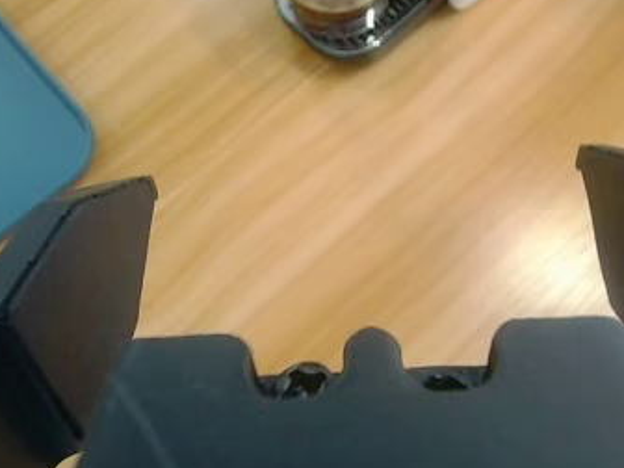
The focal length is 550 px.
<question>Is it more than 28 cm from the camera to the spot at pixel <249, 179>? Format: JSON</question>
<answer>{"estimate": true}</answer>
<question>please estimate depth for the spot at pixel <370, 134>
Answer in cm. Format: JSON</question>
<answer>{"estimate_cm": 35.4}</answer>
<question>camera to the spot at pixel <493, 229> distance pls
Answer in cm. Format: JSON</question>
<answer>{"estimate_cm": 33.1}</answer>
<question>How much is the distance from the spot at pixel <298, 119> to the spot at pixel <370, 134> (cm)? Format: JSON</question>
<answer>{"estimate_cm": 4.8}</answer>
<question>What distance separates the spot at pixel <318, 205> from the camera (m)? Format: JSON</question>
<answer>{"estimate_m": 0.346}</answer>
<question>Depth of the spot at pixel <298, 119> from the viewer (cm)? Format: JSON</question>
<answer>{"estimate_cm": 36.1}</answer>
